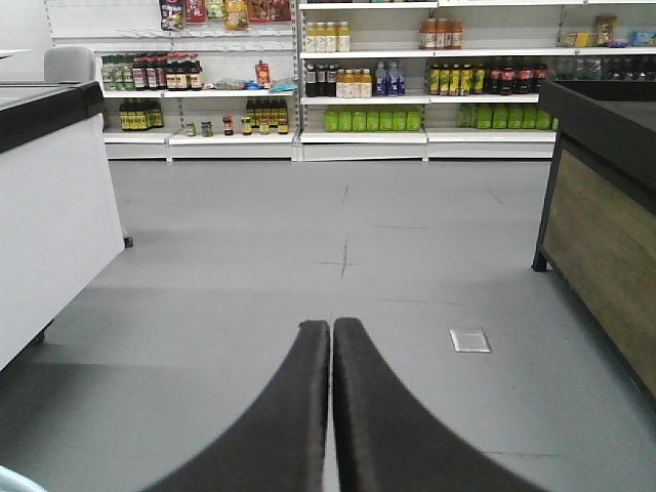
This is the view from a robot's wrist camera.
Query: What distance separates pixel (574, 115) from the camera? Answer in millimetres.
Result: 1573 mm
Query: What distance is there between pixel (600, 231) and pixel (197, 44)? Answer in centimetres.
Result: 314.8 cm
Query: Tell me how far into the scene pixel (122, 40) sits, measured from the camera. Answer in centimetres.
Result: 379.6 cm
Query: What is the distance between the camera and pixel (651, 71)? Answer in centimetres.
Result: 345.4 cm
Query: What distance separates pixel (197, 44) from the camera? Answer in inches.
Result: 148.2 in
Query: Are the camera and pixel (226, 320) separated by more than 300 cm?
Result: no
